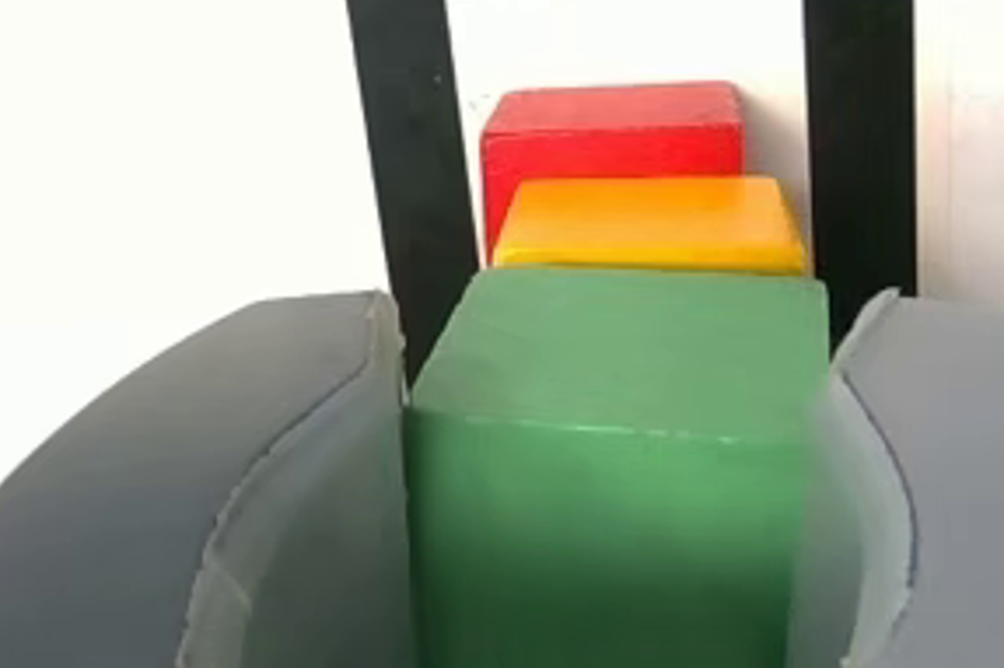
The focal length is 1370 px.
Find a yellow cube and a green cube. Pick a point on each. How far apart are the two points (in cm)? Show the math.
Yellow cube: at (732, 222), depth ≈ 17.8 cm
Green cube: at (568, 491), depth ≈ 12.1 cm
Offset in the image plane ≈ 4.3 cm
Depth offset = 17.8 - 12.1 = 5.7 cm
Total distance = √(offset in the image plane² + depth offset²) = √(4.3² + 5.7²) = 7.1 cm
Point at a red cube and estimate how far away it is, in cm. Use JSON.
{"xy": [561, 131], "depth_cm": 21.1}
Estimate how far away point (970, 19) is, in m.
0.227
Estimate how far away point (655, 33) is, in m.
0.238
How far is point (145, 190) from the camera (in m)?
0.266
